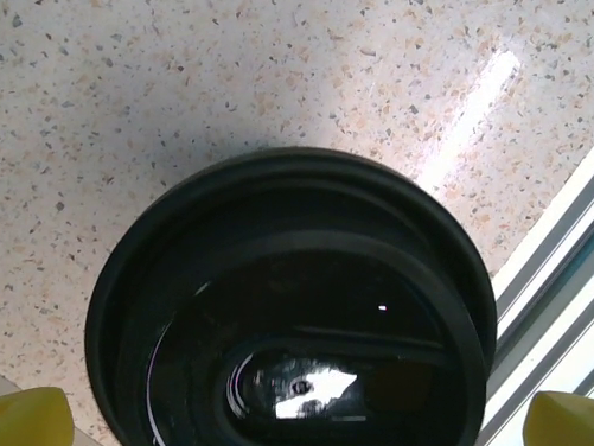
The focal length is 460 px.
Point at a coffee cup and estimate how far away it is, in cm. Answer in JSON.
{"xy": [291, 339], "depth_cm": 8.6}
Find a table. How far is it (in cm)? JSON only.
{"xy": [148, 67], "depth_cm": 17.7}
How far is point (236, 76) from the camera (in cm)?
18.1
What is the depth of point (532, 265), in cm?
21.7
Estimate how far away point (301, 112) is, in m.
0.19
